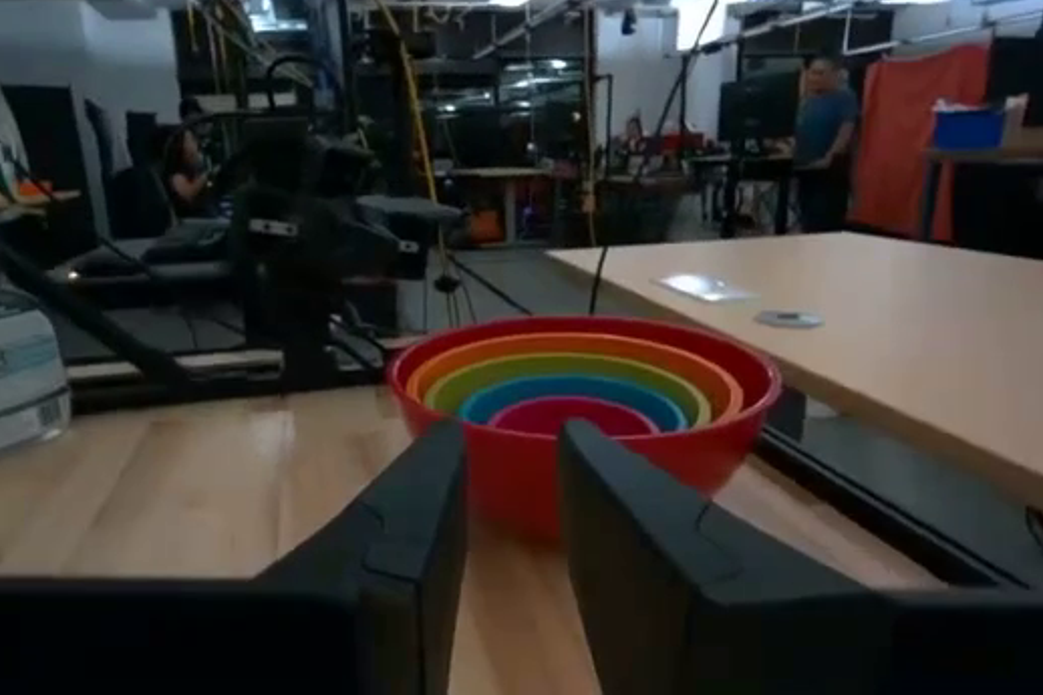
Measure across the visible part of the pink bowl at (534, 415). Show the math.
Physical size ≈ 10.6 cm
Opposite edges: (498, 414), (647, 418)
Apparent size = √((647 - 498)² + (418 - 414)²) = 149 px
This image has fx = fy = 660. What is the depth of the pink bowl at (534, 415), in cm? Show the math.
Depth = focal length × physical size / apparent size = 660 × 10.6 / 149 = 47.0 cm
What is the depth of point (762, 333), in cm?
72.6
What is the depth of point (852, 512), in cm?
45.0
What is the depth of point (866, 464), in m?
0.538
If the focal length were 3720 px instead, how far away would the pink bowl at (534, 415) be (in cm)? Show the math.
Depth = focal length × physical size / apparent size = 3720 × 10.6 / 149 = 264.6 cm
